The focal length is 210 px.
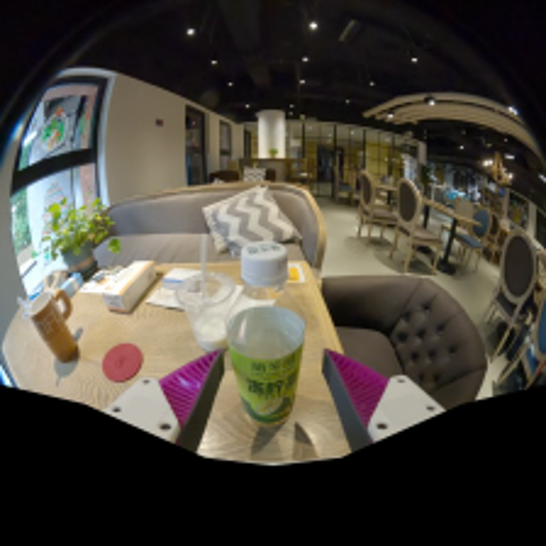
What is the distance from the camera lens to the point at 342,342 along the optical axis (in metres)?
0.665

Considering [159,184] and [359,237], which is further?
[359,237]

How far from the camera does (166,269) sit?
0.564 meters

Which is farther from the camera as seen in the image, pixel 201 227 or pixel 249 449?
pixel 201 227

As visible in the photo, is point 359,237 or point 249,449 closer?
point 249,449

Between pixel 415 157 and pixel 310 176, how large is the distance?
3.925m

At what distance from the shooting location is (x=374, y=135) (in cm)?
491.6

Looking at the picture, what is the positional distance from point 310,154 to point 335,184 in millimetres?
1098

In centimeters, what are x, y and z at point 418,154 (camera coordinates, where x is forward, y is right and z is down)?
(465.9, 446.6, -364.0)

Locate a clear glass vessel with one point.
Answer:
(215, 313)

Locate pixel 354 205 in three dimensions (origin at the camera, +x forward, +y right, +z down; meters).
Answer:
(5.190, 2.130, -1.749)

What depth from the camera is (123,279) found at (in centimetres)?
41.5

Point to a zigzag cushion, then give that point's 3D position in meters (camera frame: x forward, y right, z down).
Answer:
(249, 220), at (1.179, -0.139, -0.290)

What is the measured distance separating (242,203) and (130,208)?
3.241 feet

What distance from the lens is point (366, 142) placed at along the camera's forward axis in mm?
5054

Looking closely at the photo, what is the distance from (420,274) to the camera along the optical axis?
6.592ft

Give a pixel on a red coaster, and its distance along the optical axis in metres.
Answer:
(123,361), 0.273 metres

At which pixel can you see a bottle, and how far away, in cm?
(264, 361), 13.5 cm

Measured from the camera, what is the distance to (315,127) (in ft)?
16.304

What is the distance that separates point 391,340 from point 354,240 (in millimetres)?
2467

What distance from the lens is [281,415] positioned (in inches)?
7.51

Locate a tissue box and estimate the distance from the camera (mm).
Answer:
[125,286], 389 mm

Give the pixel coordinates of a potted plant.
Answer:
[79, 232]
